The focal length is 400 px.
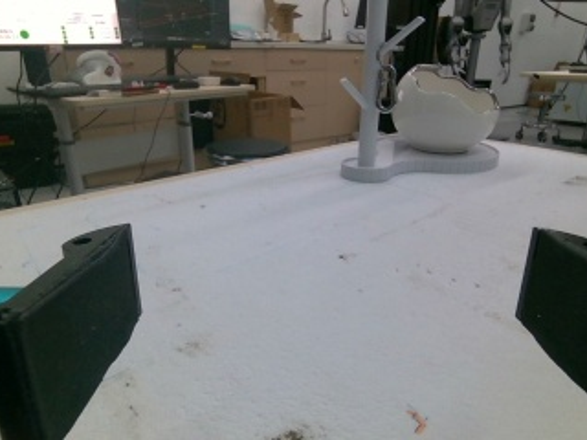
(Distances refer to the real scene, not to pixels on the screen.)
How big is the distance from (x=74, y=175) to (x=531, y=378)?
1882mm

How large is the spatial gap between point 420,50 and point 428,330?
201.2 centimetres

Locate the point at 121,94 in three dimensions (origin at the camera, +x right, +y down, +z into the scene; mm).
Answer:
(-598, -438, 1376)

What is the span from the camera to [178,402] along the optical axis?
0.166 m

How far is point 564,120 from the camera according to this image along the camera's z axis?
3773mm

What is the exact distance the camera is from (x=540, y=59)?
4.403 m

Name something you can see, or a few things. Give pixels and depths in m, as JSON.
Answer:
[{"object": "stand", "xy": [375, 83], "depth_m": 0.427}]

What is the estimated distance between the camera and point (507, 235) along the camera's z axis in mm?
326

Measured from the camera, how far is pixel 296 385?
0.576 feet

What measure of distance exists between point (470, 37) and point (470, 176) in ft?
11.324

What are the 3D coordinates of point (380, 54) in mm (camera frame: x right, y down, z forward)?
(90, -172, 413)

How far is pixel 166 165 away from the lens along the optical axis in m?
2.083

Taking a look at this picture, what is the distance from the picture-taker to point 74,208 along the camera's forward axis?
366mm

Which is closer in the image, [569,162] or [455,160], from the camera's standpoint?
[455,160]

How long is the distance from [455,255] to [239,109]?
208.1cm

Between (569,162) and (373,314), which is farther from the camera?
(569,162)

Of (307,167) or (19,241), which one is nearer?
(19,241)

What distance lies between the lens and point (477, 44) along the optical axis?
3.378 meters
